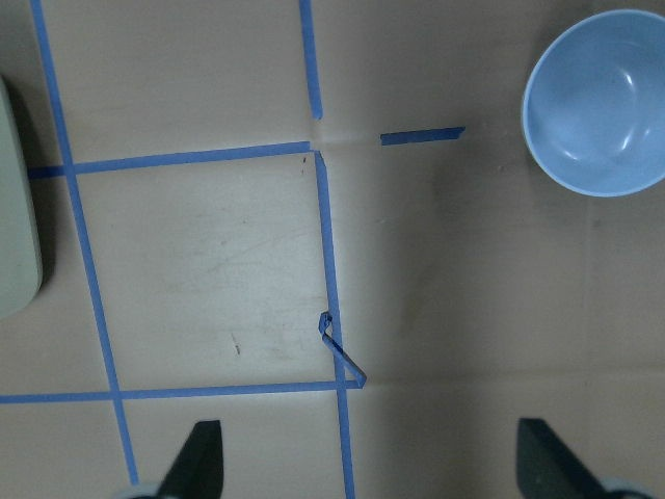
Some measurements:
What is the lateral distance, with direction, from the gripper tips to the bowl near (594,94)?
Right by 20.4 centimeters.

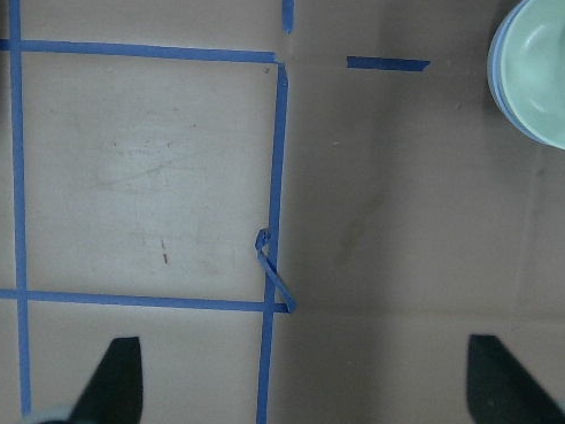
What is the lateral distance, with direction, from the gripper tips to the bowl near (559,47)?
Right by 24.2 centimeters.

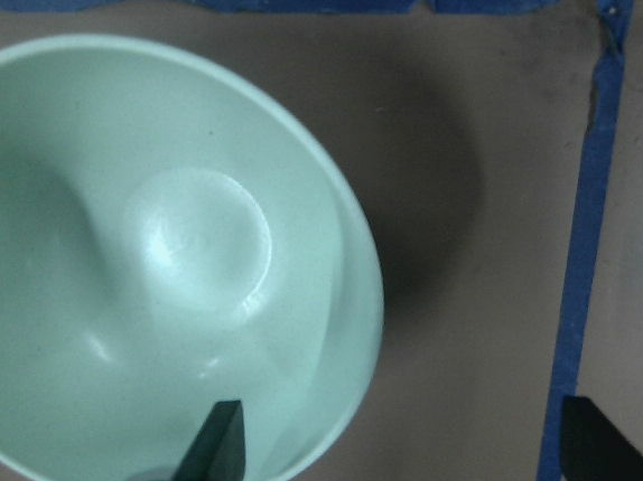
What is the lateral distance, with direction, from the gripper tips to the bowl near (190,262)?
Left by 7.3 centimeters.

